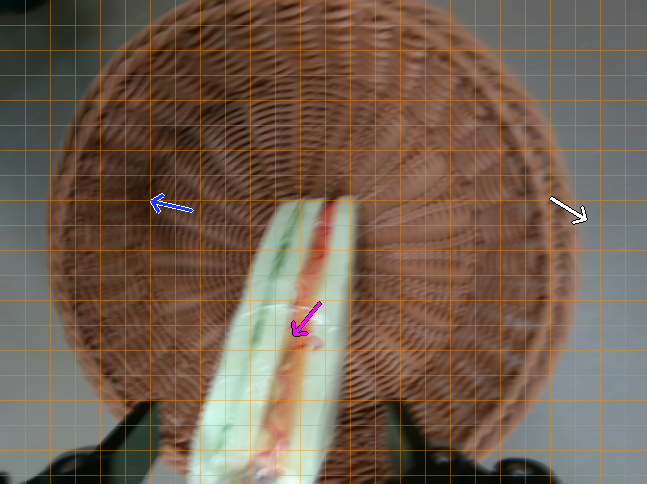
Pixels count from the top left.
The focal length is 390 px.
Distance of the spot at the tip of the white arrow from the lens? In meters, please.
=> 0.232 metres
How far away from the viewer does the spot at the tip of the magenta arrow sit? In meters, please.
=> 0.173 metres
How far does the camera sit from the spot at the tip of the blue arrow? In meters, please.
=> 0.255 metres
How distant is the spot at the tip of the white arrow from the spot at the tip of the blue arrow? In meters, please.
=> 0.268 metres
